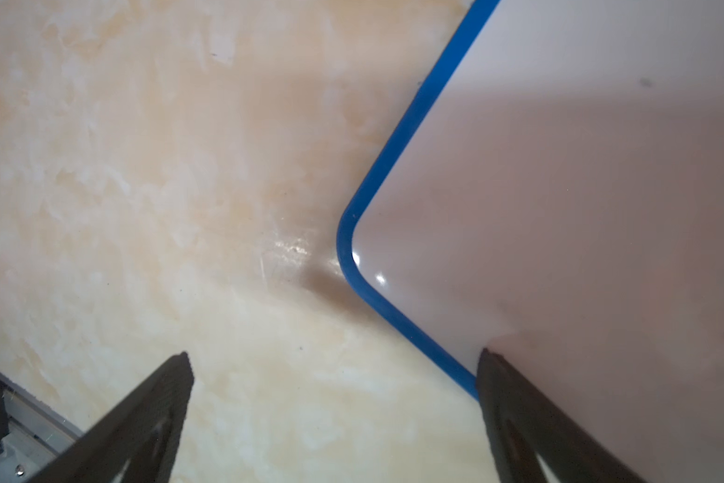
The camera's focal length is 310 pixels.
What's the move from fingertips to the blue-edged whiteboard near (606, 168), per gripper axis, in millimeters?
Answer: Right 73 mm / up 58 mm / forward 15 mm
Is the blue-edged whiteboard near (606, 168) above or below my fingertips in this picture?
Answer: Above
